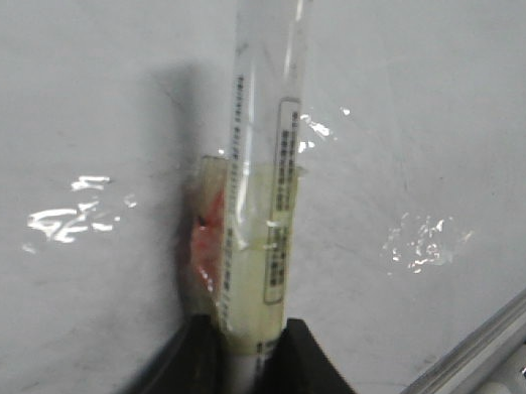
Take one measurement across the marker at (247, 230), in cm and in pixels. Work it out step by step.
Real size ≈ 1.3 cm
Endpoints: (224, 229), (290, 234)
Apparent size = √((290 − 224)² + (234 − 229)²) = 66 px
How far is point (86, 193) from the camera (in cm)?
10.9
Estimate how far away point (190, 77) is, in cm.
12.5
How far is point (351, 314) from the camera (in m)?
0.168
